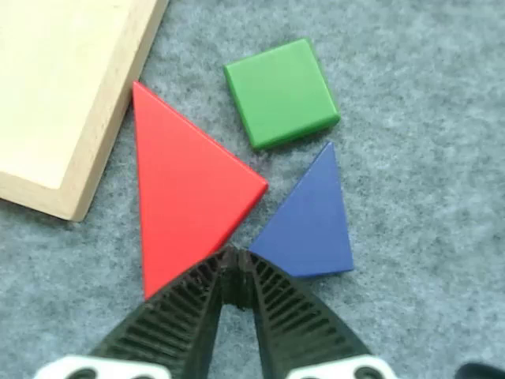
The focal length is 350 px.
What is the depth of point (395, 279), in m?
0.130
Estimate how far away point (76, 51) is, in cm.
14.8
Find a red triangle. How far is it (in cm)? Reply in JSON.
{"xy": [183, 190], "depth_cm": 13.0}
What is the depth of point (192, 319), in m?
0.091
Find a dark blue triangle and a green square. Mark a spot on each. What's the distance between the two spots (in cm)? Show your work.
Dark blue triangle: pixel (309, 217), depth ~ 12.6 cm
Green square: pixel (280, 92), depth ~ 13.3 cm
Gap in the image plane ~ 4.7 cm
Depth gap = 13.3 - 12.6 = 0.7 cm
Distance = sqrt(gap in the image plane**2 + depth gap**2) = sqrt(4.7**2 + 0.7**2) = 4.8 cm
